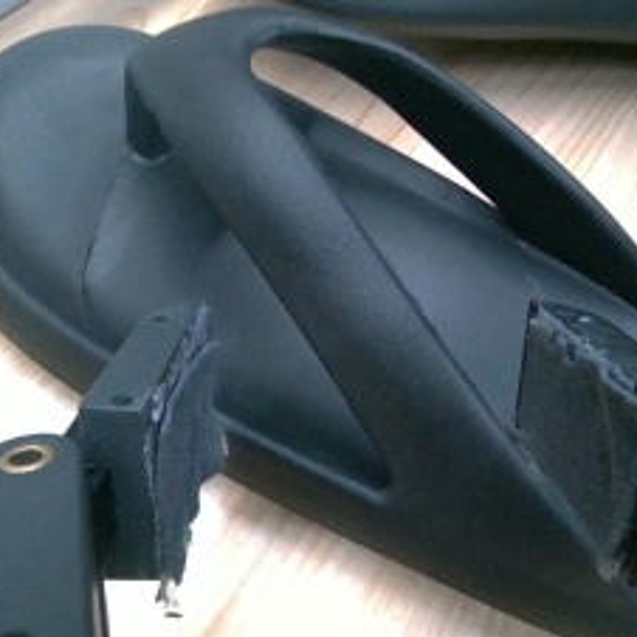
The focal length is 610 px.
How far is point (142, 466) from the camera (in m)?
0.072
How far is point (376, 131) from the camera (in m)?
0.224
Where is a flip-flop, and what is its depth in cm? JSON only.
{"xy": [147, 187], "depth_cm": 17.8}
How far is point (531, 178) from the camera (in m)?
0.165
